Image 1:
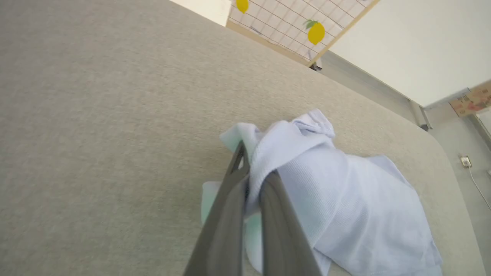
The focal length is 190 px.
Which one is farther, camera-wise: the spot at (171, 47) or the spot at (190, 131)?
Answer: spot at (171, 47)
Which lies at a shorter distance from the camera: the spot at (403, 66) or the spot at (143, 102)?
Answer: spot at (143, 102)
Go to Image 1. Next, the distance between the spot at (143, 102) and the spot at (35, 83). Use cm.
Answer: 9.6
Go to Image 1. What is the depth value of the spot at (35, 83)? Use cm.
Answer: 16.6
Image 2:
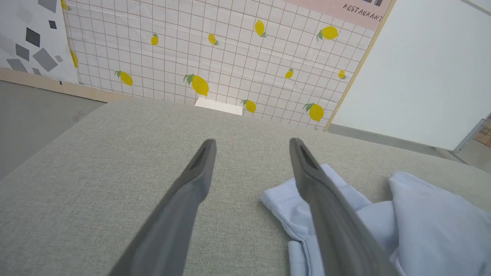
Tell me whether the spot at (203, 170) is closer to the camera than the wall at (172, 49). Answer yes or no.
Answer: Yes.
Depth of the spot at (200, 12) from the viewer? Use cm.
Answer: 68.1
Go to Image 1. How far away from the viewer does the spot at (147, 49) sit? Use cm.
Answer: 22.6
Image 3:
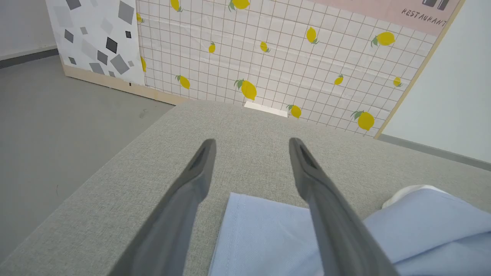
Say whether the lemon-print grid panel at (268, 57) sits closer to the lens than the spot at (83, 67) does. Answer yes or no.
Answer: Yes.
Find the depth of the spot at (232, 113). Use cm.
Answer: 40.0
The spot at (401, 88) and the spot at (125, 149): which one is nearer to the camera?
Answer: spot at (125, 149)
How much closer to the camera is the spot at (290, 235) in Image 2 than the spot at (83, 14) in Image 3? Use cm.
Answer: 64.5
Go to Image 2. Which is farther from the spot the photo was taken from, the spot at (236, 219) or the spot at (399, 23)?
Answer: spot at (399, 23)
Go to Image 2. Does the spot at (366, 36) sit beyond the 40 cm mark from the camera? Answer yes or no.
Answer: Yes.
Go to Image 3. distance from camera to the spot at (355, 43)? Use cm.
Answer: 70.2
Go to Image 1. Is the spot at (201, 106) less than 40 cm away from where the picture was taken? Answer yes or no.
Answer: Yes.
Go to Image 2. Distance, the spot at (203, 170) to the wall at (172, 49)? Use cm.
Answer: 79.4
